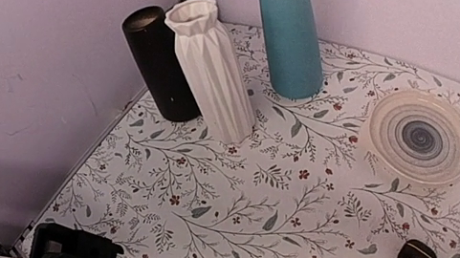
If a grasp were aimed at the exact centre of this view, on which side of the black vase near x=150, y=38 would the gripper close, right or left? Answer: right
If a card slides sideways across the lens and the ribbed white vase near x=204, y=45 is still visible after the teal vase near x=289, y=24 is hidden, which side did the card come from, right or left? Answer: right
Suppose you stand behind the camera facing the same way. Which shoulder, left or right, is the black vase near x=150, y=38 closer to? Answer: left
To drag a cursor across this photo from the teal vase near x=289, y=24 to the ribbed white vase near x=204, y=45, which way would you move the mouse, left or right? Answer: left
